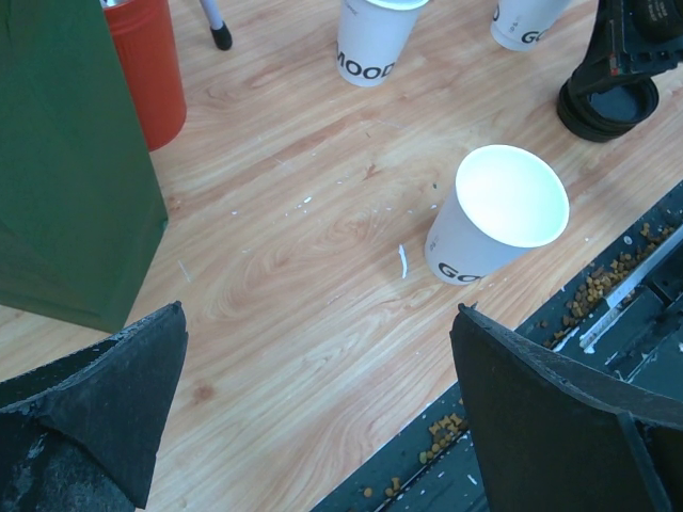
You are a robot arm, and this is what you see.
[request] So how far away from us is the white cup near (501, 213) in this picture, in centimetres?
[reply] 34.8
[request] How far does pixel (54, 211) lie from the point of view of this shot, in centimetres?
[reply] 22.0
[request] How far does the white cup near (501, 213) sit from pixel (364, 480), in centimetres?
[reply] 22.9
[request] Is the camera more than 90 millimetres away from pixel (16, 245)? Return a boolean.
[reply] True
